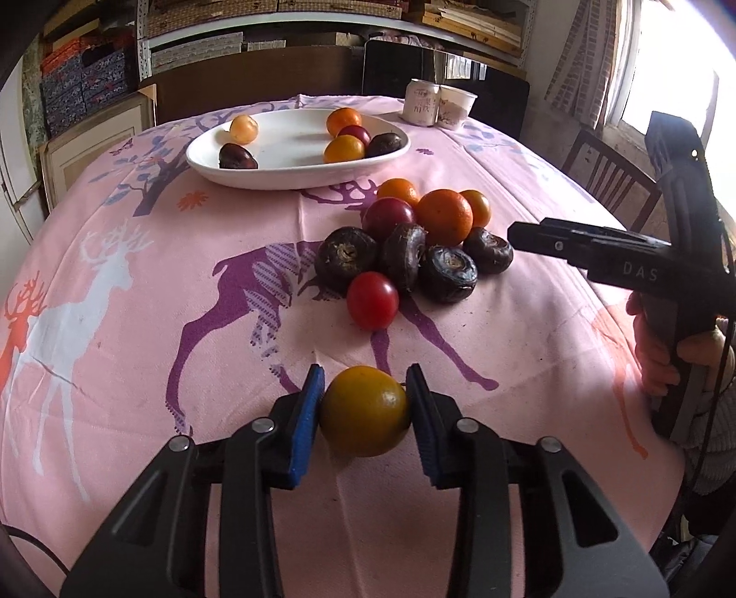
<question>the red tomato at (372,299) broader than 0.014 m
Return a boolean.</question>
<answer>true</answer>
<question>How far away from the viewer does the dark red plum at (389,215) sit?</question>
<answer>0.180 m</answer>
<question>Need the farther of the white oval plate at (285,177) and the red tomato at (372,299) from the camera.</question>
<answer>the white oval plate</answer>
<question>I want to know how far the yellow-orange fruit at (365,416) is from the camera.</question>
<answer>0.094 m</answer>
